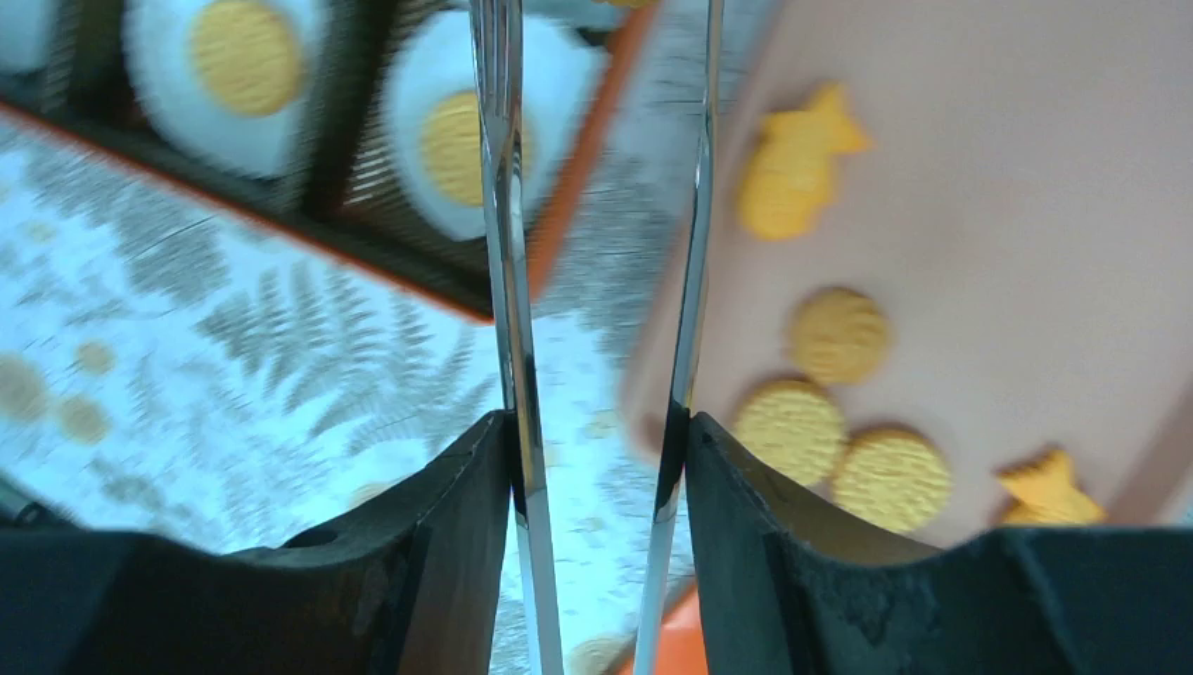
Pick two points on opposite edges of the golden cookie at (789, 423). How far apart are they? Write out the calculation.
Actual span ≈ 4.6 cm
Endpoints: (753, 395), (835, 460)
Span in the image = √((835 − 753)² + (460 − 395)²) = 105 px
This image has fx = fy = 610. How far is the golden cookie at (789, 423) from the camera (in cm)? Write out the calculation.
Depth = focal length × actual span / span in the image = 610 × 4.6 / 105 = 26.7 cm
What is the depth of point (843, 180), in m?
0.25
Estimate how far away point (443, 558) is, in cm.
8.0
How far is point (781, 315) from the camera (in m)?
0.26
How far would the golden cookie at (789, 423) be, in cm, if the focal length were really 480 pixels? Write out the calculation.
Depth = focal length × actual span / span in the image = 480 × 4.6 / 105 = 21.0 cm
